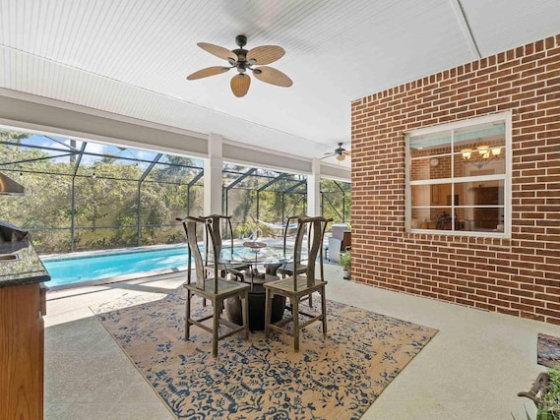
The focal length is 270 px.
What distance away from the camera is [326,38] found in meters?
2.82

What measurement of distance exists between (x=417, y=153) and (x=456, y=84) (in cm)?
93

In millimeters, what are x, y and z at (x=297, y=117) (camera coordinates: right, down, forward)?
(341, -1799, 5310)

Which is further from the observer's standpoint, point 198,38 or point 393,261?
point 393,261

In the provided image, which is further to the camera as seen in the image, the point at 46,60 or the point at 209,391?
the point at 46,60

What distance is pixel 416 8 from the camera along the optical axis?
240cm

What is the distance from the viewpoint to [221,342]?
2.49 metres

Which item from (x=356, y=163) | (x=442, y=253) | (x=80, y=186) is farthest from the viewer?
(x=80, y=186)

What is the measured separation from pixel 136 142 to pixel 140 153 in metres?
4.07

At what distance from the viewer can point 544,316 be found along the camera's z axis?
288 centimetres

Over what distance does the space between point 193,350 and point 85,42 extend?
3260mm

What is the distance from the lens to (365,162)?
4.28 meters

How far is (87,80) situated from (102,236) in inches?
251

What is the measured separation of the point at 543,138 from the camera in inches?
113

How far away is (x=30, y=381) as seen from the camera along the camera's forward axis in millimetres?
1292

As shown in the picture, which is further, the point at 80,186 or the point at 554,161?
the point at 80,186

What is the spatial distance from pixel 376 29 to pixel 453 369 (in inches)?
120

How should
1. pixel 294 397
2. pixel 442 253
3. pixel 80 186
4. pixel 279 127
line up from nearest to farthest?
pixel 294 397 → pixel 442 253 → pixel 279 127 → pixel 80 186

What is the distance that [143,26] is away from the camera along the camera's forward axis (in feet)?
8.46

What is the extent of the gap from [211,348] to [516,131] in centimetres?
385

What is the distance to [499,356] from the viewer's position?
2.24 m

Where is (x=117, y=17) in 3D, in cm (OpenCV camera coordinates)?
(-147, -174, 244)

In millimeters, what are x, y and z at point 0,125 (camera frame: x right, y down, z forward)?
(-3800, -1152, 3647)
